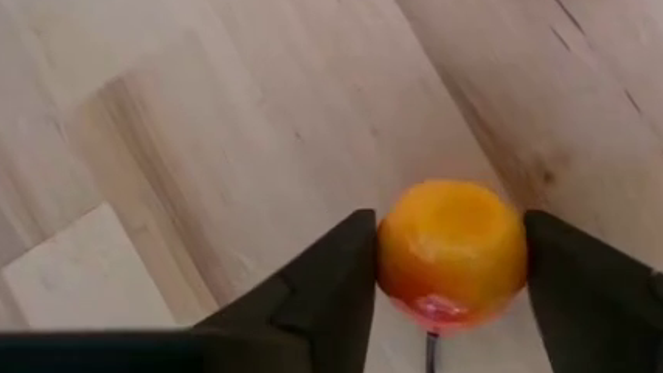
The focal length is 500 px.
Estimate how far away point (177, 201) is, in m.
0.127
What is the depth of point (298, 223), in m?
0.122
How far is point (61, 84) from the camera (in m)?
0.130
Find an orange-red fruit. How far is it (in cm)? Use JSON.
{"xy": [452, 238], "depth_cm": 9.2}
